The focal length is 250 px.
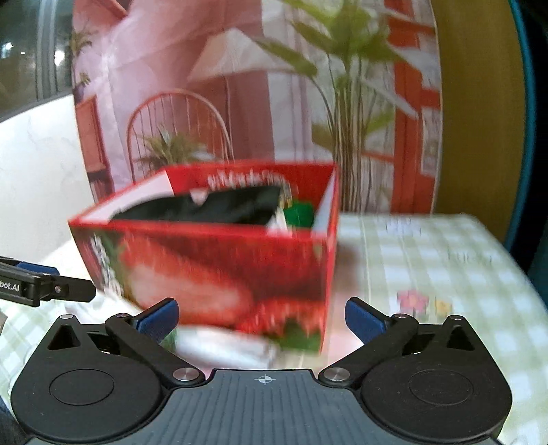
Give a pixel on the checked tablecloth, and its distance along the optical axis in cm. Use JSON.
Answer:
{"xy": [428, 260], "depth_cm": 32.9}

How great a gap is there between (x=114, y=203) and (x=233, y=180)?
19.4 cm

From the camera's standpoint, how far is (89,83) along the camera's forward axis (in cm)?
67.9

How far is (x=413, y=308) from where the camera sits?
0.26m

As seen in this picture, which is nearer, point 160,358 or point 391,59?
point 160,358

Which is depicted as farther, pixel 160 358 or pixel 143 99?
pixel 143 99

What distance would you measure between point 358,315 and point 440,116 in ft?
1.76

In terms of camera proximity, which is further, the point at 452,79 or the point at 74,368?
the point at 452,79

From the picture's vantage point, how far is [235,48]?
49.1 cm

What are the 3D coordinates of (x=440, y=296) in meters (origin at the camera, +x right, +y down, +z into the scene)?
(0.227, 0.073, 0.260)

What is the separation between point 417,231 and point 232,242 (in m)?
0.39

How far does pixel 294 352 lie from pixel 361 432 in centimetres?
20.6

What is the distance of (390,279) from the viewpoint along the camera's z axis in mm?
309

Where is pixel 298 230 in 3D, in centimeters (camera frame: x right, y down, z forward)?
(5.2, -1.3, 35.6)

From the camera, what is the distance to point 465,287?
261mm

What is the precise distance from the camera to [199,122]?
2.057ft

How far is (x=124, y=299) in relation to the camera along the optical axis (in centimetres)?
28.2

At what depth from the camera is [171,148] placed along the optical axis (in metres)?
0.70
